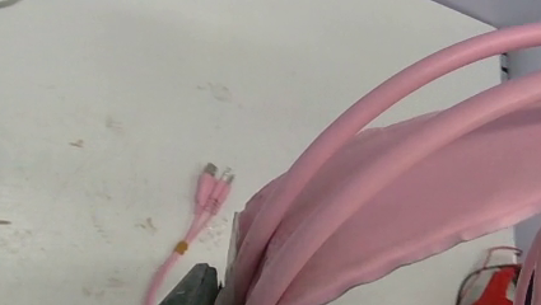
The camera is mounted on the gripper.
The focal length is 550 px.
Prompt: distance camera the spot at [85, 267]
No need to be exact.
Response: About 47 centimetres from the camera.

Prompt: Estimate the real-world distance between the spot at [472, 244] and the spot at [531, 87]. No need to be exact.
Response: That's roughly 73 centimetres.

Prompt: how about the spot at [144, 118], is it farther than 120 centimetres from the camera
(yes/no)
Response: no

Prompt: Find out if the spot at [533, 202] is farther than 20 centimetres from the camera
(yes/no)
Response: no

